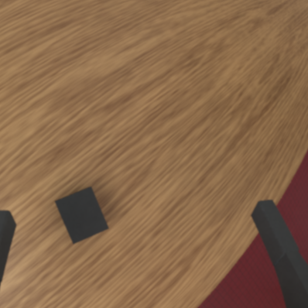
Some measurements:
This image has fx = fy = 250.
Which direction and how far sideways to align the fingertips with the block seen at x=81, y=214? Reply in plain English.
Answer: Roughly 4.5 centimetres to the left for the block seen at x=81, y=214.
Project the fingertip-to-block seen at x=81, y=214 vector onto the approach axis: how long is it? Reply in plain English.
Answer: The block seen at x=81, y=214: 10.6 centimetres.
